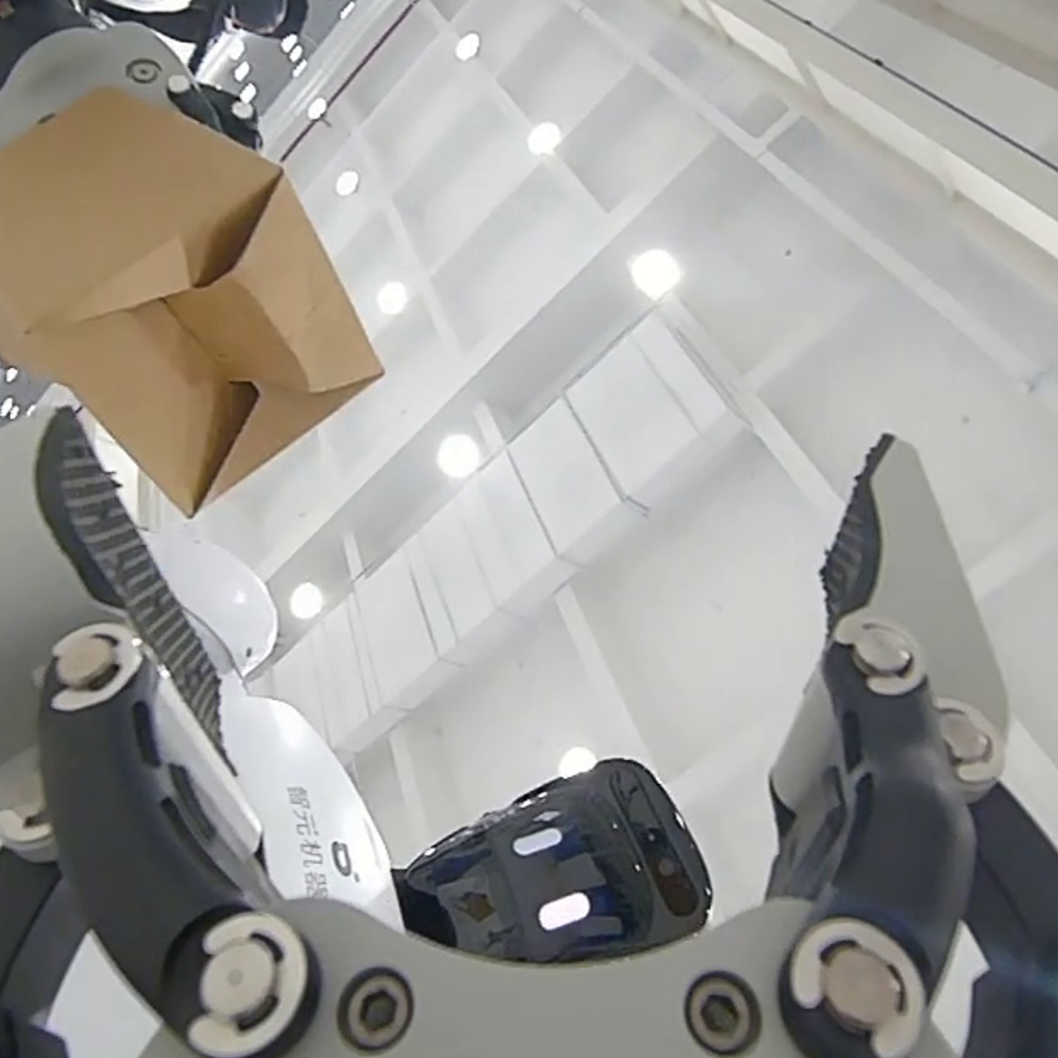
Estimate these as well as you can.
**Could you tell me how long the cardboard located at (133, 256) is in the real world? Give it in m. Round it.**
About 0.14 m.

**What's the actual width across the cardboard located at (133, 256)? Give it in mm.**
About 86 mm.

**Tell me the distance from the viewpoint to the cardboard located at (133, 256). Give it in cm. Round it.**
About 21 cm.

